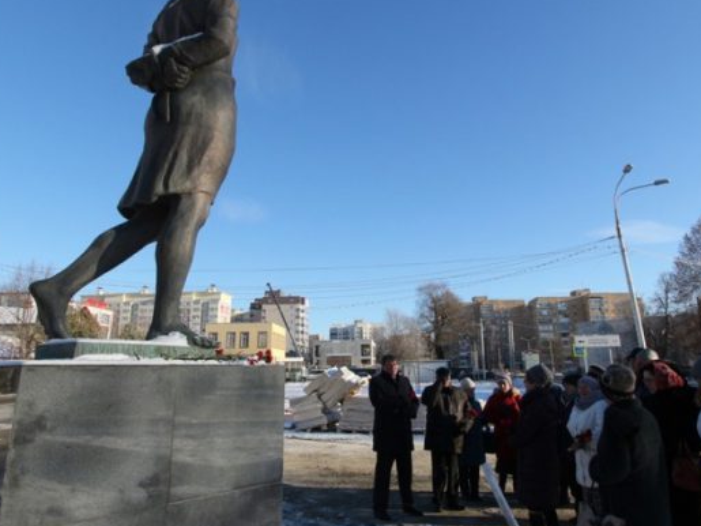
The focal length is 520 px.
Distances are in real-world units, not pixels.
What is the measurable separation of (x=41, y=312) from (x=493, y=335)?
79.6 meters

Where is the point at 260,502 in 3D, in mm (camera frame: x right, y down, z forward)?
(-479, 1282, 2836)

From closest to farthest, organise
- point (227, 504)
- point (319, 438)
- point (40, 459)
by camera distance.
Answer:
point (40, 459)
point (227, 504)
point (319, 438)

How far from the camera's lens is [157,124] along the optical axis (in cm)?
351

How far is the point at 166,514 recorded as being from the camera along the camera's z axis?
2.53 meters

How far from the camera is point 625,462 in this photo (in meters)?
3.17

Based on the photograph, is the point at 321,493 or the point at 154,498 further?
the point at 321,493

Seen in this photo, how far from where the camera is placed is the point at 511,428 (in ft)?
22.0

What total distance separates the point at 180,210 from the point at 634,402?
315cm

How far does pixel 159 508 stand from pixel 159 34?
3.06 meters

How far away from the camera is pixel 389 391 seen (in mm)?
6453

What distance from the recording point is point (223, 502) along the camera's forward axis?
8.90 ft

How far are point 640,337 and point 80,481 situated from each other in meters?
17.3

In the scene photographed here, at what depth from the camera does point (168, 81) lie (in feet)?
11.1

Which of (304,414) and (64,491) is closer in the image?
(64,491)

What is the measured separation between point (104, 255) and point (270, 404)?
1464 mm

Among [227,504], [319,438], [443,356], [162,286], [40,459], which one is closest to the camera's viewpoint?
[40,459]

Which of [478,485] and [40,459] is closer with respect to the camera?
[40,459]

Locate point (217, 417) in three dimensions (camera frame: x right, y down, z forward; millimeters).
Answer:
(-697, 810, 2774)

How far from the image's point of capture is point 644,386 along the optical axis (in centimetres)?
449

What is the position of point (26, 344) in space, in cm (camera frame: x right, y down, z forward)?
(-2193, 548, 3630)

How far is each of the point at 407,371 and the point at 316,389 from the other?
20642 mm

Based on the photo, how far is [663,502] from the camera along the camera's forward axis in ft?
10.7
